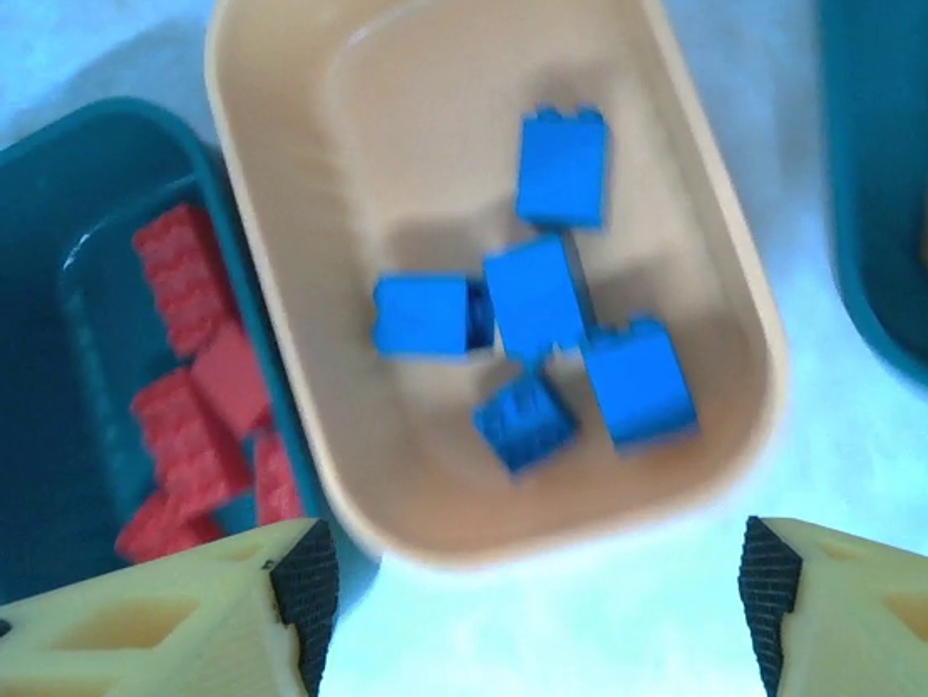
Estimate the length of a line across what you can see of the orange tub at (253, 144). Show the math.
Actual span ≈ 16.5 cm
Edge pixels: (260, 277), (712, 139)
Span in pixels = √((712 − 260)² + (277 − 139)²) = 473 px
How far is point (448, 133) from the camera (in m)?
0.29
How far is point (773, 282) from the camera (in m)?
0.26
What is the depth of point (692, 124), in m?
0.20
